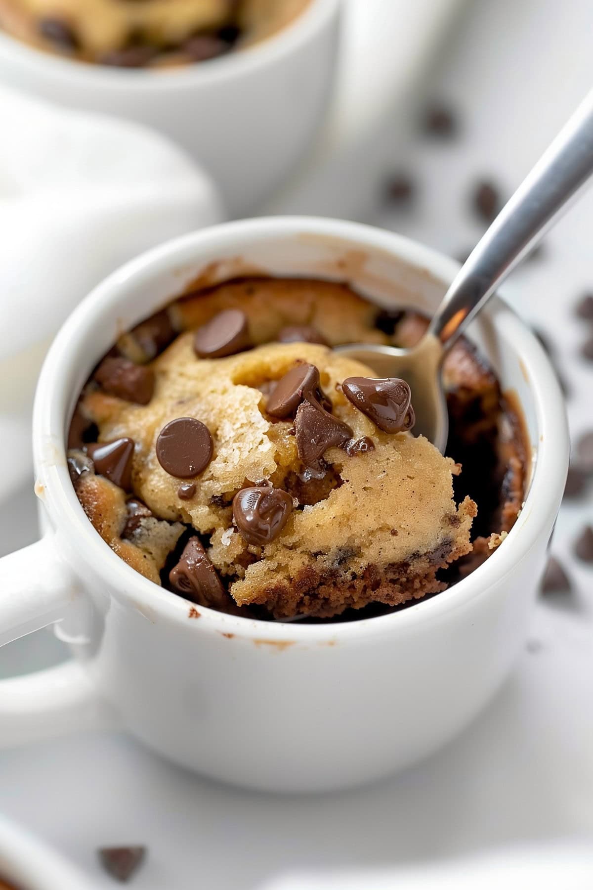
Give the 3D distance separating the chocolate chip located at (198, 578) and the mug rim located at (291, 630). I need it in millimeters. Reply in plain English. The chocolate chip located at (198, 578) and the mug rim located at (291, 630) are 18 mm apart.
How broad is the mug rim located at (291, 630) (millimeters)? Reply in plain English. The mug rim located at (291, 630) has a width of 82 mm.
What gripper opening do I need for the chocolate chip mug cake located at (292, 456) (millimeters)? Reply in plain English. From the image, the width of the chocolate chip mug cake located at (292, 456) is estimated at 70 mm.
